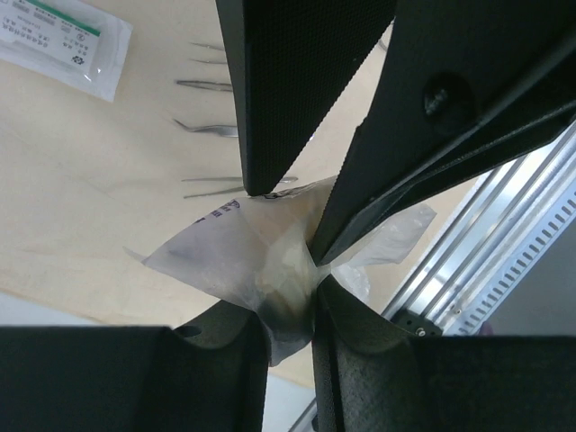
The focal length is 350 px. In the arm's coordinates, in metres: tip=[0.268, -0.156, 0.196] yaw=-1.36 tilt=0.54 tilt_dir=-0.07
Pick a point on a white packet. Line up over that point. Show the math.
White packet: pixel (67, 40)
Spot straight below the gripper: (291, 266)
Error right in the image ≈ -0.139 m
Error up in the image ≈ 0.104 m
Image right, in the arm's axes = (cos(yaw), sin(yaw)) = (cos(-1.36), sin(-1.36)) = (0.209, -0.978)
Image up, in the arm's axes = (-sin(yaw), cos(yaw)) = (0.978, 0.209)
Move = error right × image right + error up × image up = -0.139 × (0.209, -0.978) + 0.104 × (0.978, 0.209) = (0.073, 0.158) m
New position = tip + move = (0.268, -0.156) + (0.073, 0.158) = (0.341, 0.002) m
Length of the move = √(0.073² + 0.158²) = 0.174 m
Lined up already (within 0.02 m)? 0.174 ≥ 0.02, so no
